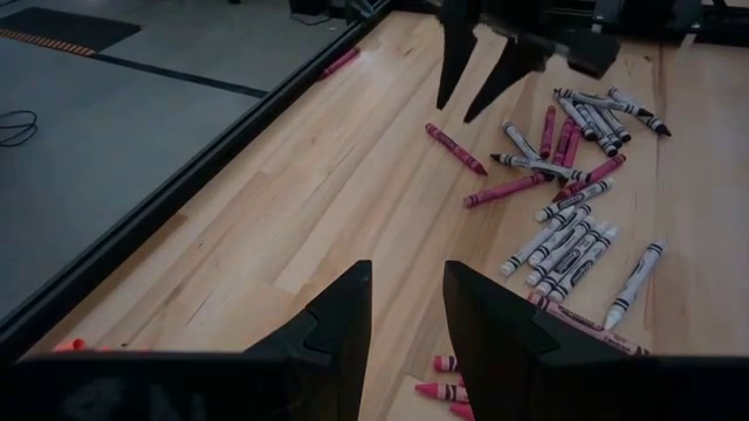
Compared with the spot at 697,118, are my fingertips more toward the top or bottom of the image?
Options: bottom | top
bottom
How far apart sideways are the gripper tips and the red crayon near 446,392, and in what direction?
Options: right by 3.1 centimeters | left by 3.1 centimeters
right by 3.1 centimeters
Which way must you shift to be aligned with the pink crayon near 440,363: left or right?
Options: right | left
right
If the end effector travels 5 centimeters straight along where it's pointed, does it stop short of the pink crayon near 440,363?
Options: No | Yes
Yes
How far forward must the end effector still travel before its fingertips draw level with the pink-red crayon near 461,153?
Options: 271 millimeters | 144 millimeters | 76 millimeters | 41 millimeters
271 millimeters
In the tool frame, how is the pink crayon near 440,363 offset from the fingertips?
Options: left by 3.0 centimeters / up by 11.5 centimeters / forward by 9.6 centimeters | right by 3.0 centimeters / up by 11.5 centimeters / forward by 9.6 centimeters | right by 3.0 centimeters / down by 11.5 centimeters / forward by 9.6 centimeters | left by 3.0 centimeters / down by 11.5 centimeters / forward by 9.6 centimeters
right by 3.0 centimeters / down by 11.5 centimeters / forward by 9.6 centimeters
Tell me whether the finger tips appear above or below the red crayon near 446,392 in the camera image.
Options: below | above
above
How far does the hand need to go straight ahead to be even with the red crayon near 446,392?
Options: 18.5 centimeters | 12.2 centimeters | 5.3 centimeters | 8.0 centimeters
8.0 centimeters
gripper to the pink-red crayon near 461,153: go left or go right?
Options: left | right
right
